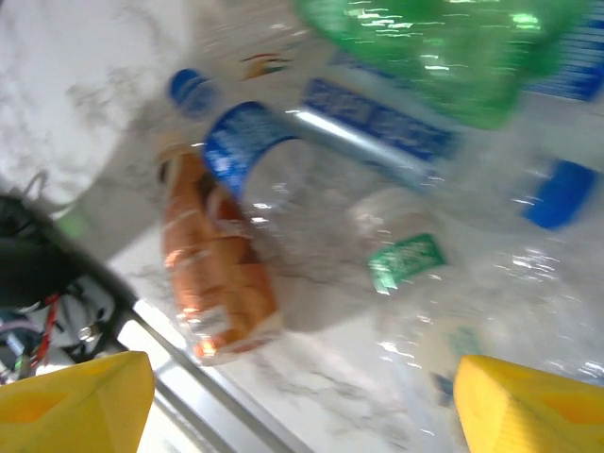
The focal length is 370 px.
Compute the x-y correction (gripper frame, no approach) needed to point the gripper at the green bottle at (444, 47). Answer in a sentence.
Aligning the claw with the green bottle at (444, 47) in the tool frame takes 1.9 inches to the right and 3.0 inches up.
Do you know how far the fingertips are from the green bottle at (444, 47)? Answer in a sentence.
From the fingertips, the distance to the green bottle at (444, 47) comes to 4.5 inches.
